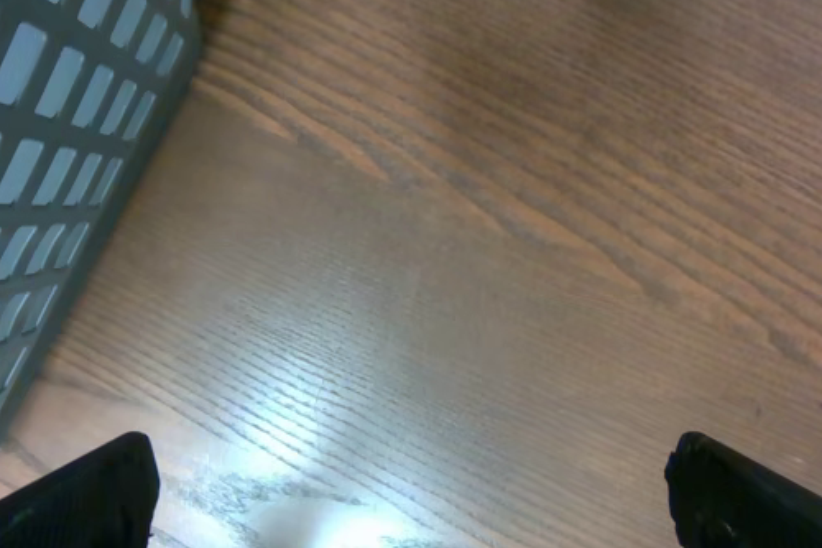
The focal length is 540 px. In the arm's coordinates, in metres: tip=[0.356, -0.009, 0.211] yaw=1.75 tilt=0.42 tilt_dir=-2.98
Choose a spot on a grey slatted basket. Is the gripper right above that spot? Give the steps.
Grey slatted basket: pixel (35, 68)
Spot straight below the gripper: (401, 321)
Gap right in the image ~ -0.122 m
Gap up in the image ~ 0.099 m
Image right, in the arm's axes = (cos(yaw), sin(yaw)) = (cos(1.75), sin(1.75)) = (-0.178, 0.984)
Image up, in the arm's axes = (-sin(yaw), cos(yaw)) = (-0.984, -0.178)
Move = gap right * image right + gap up * image up = -0.122 * (-0.178, 0.984) + 0.099 * (-0.984, -0.178) = (-0.076, -0.138) m
New position = tip + move = (0.356, -0.009) + (-0.076, -0.138) = (0.280, -0.147) m
Length of the move = sqrt((-0.076)**2 + (-0.138)**2) = 0.158 m
Lined up (within 0.02 m)? 0.158 >= 0.02, so no
